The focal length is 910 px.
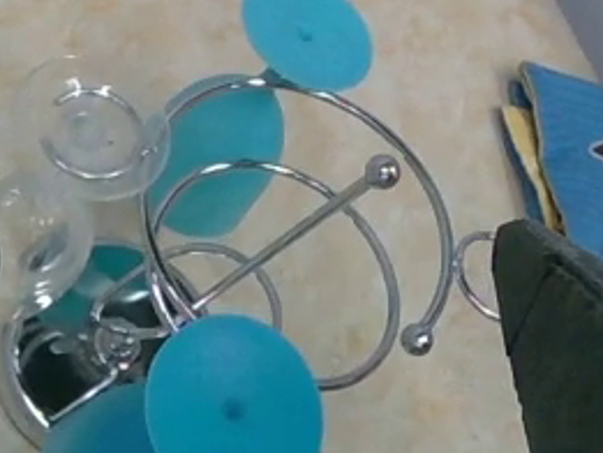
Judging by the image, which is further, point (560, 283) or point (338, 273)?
point (338, 273)

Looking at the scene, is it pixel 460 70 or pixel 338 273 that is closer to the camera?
pixel 338 273

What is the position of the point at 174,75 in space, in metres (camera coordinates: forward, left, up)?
(0.701, 0.101, 0.120)

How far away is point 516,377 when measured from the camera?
0.474 ft

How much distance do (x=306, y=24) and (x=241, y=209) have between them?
0.137 m

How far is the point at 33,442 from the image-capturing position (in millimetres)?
543

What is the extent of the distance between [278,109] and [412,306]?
0.275m

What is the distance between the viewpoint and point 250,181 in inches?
20.58

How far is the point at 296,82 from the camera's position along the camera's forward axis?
1.422 feet

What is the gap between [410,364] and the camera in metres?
0.707

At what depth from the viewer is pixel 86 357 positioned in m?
0.565

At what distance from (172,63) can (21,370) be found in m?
0.277

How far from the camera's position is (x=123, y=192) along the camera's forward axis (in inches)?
14.46

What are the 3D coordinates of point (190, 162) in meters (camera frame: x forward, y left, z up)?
(0.513, 0.064, 0.037)

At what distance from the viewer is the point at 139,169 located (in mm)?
376

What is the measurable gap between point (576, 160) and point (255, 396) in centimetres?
58.7

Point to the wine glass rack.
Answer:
(49,380)
